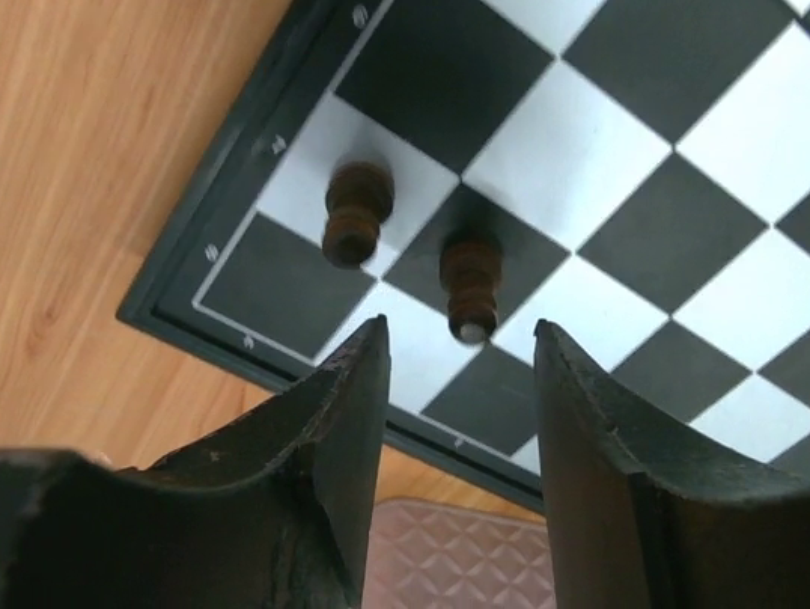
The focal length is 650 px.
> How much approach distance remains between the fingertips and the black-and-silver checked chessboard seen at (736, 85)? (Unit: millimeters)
39
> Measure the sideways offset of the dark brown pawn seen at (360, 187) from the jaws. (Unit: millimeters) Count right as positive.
-23
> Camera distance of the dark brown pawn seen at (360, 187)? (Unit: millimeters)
148
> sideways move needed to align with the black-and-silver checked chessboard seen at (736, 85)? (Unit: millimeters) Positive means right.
+60
